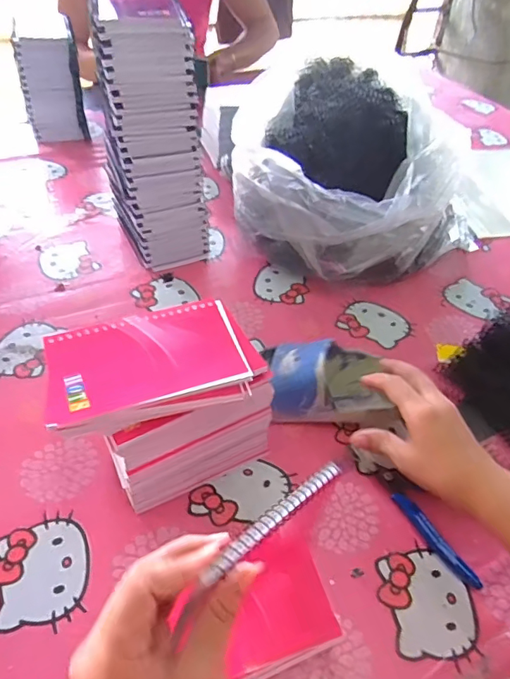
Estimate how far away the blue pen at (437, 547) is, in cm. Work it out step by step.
Edges: (394, 492), (477, 589)
True size across the view ≈ 10.8 cm
Size in the image = √((477 − 394)² + (589 − 492)²) = 128 px
Focal length ≈ 490 px
Depth = focal length × true size / size in the image = 490 × 10.8 / 128 = 41.3 cm
